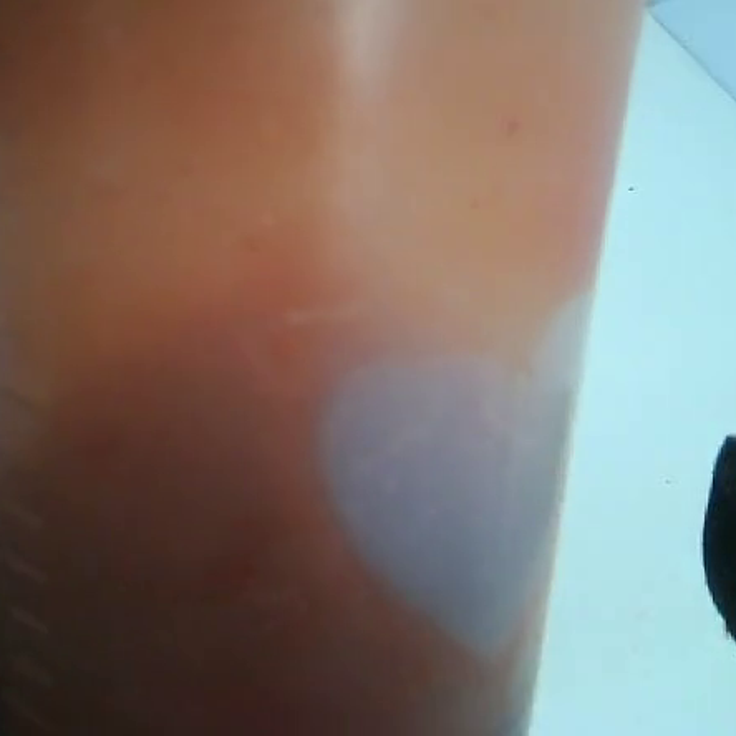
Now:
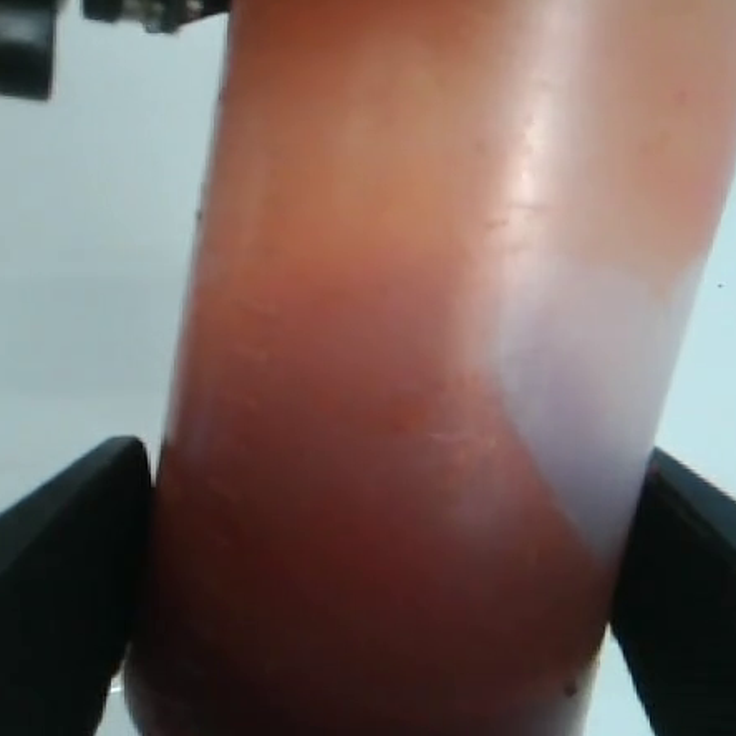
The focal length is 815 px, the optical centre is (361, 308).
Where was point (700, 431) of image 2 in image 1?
[623, 330]
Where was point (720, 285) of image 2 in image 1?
[631, 181]
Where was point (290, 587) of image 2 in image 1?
on the gripper
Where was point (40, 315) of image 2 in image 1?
out of view
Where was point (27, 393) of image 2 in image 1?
out of view
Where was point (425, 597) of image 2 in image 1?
on the gripper
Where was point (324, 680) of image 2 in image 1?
on the gripper
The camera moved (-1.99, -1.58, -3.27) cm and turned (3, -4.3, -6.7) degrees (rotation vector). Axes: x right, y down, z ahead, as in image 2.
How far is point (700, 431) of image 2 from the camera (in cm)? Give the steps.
Match in image 1: (623, 330)
Lens distortion: small
Corrected for the turn = (623, 330) rotated by (-3, 4.3, 6.7) degrees = (686, 409)
Disparity in y = 409 - 431 = -22 px
Pixels from centre = 409 - 308 = 101 px
Depth = (focal length × move down - pixels from centre × move ahead) / disparity = (815 × (-1.58) - 101 × (-3.27)) / (-22) = (-1287.7 - (-330.27)) / (-22) = -957.43 / (-22) = 43.5 cm
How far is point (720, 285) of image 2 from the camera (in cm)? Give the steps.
Match in image 1: (631, 181)
Lens distortion: small
Corrected for the turn = (631, 181) rotated by (-3, 4.3, 6.7) degrees = (710, 258)
Disparity in y = 258 - 285 = -27 px
Pixels from centre = 258 - 308 = -50 px
Depth = (focal length × move down - pixels from centre × move ahead) / disparity = (815 × (-1.58) - (-50) × (-3.27)) / (-27) = (-1287.7 - 163.5) / (-27) = -1451.2 / (-27) = 53.7 cm
